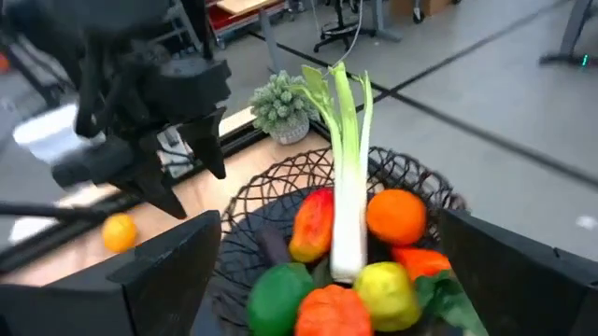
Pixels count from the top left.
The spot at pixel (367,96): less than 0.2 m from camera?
no
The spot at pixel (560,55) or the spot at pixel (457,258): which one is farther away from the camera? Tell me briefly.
It's the spot at pixel (560,55).
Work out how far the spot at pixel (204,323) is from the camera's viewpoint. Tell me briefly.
Its depth is about 0.42 m.
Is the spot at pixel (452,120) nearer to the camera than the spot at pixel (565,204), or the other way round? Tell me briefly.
The spot at pixel (565,204) is the nearer one.
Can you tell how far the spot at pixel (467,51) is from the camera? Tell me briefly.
2.46 m, roughly.
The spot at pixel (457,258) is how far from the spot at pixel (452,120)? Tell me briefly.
Roughly 2.03 m in a straight line.
